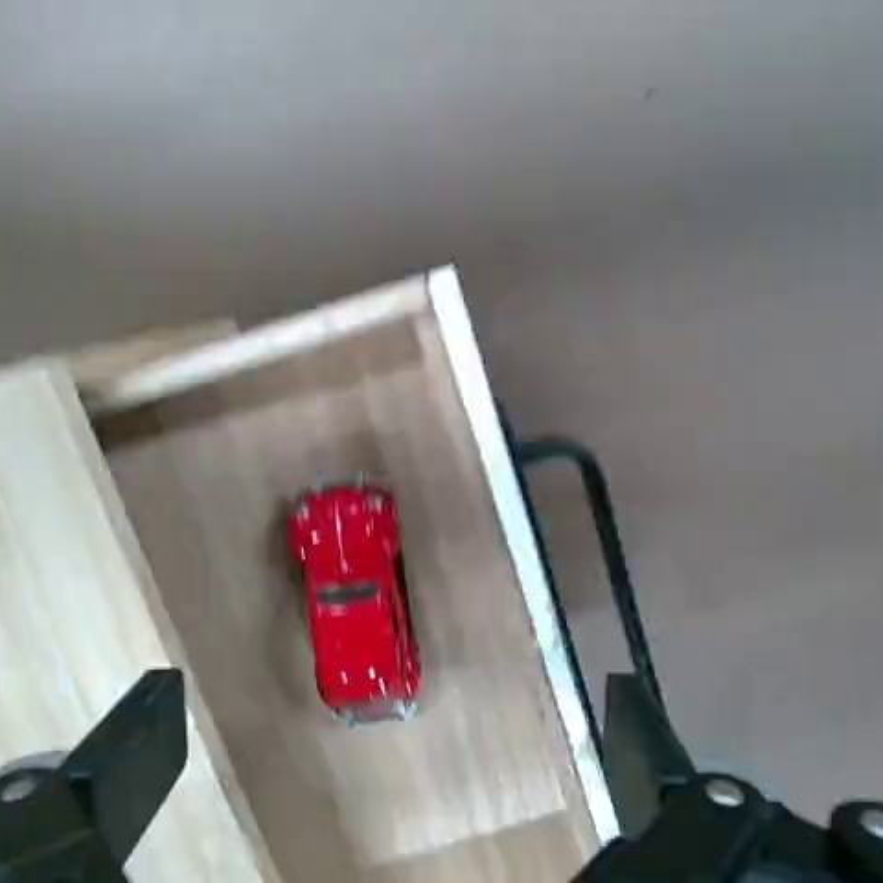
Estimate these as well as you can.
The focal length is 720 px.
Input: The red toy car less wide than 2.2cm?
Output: No.
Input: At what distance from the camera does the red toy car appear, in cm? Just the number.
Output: 28.9
